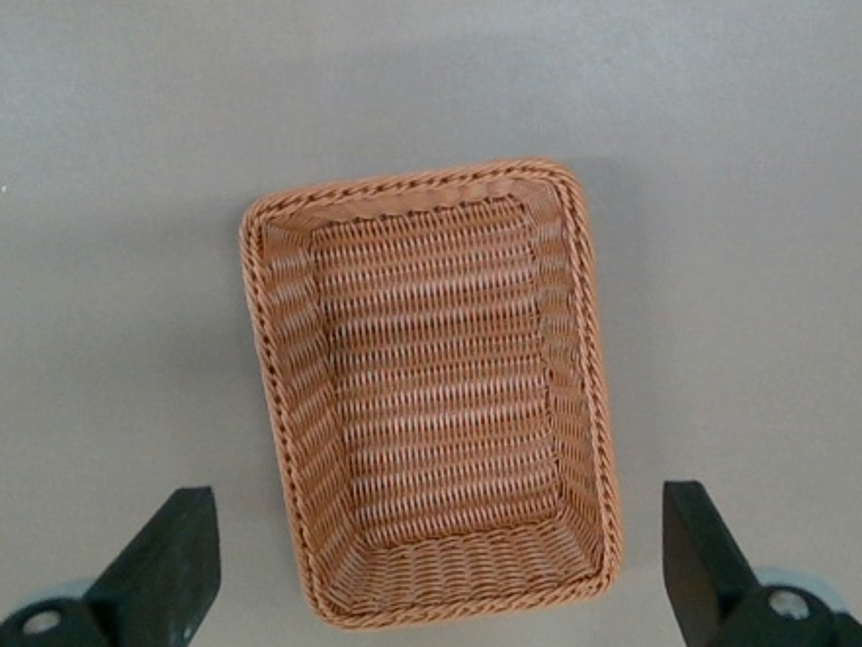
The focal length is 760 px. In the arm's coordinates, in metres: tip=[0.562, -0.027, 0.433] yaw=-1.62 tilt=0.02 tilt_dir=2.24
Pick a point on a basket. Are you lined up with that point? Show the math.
Basket: pixel (284, 395)
Going straight down, the gripper lands at: (481, 227)
Offset right in the image ≈ -0.141 m
Offset up in the image ≈ -0.110 m
Image right, in the arm's axes = (cos(yaw), sin(yaw)) = (cos(-1.62), sin(-1.62)) = (-0.049, -0.999)
Image up, in the arm's axes = (-sin(yaw), cos(yaw)) = (0.999, -0.049)
Move = offset right · image right + offset up · image up = -0.141 · (-0.049, -0.999) + (-0.110) · (0.999, -0.049) = (-0.103, 0.146) m
Target = tip + move = (0.562, -0.027) + (-0.103, 0.146) = (0.459, 0.119) m
Length of the move = √((-0.103)² + 0.146²) = 0.179 m
Lined up (within 0.02 m)? 0.179 ≥ 0.02, so no
